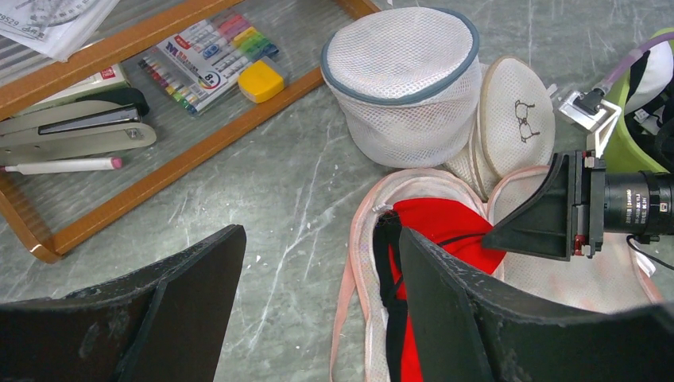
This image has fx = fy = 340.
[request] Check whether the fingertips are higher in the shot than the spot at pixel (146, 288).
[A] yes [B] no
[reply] [A] yes
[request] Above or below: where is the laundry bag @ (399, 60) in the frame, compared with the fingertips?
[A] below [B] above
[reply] [B] above
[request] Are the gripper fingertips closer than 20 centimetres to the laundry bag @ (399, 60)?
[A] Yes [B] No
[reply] [B] No
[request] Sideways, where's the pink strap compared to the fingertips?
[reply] right: 1.8 centimetres
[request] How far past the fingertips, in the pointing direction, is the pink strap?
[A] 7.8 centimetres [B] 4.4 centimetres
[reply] [A] 7.8 centimetres
